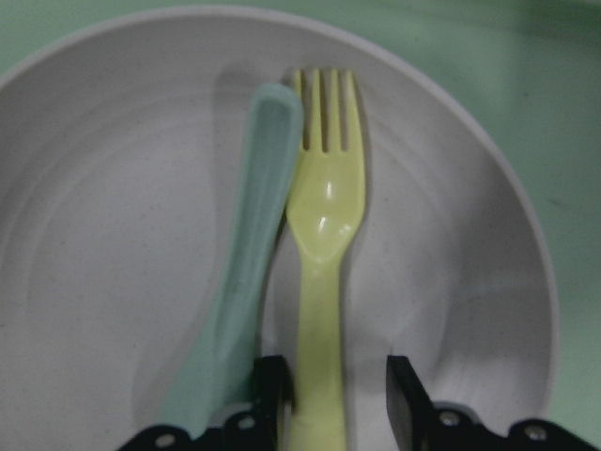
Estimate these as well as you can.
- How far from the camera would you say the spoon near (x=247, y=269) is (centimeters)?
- 14.7 cm
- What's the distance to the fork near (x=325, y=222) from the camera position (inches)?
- 5.6 in
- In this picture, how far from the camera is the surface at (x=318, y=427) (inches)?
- 6.0 in
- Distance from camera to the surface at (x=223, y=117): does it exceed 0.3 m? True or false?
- false
